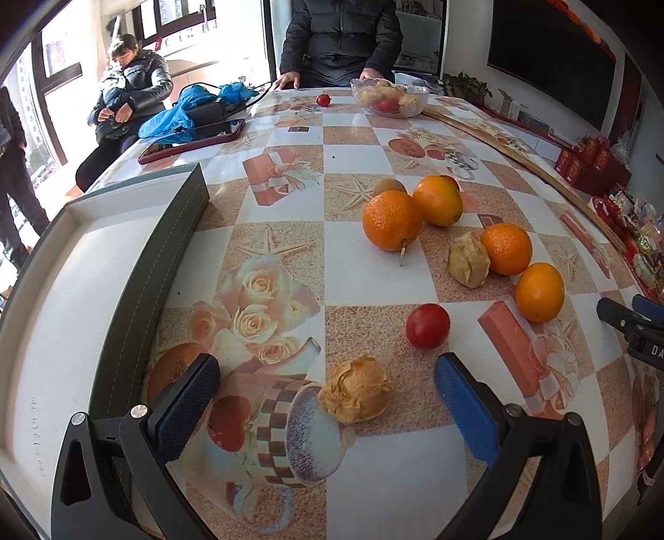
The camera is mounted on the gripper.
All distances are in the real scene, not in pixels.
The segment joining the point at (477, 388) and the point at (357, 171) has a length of 0.194 m.
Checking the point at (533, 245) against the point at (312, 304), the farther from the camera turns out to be the point at (533, 245).
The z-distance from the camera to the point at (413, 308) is 0.130 m.
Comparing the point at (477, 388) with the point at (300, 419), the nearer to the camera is the point at (477, 388).
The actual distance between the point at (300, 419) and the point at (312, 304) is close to 0.058 m.
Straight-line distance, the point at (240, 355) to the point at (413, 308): 0.091 m.
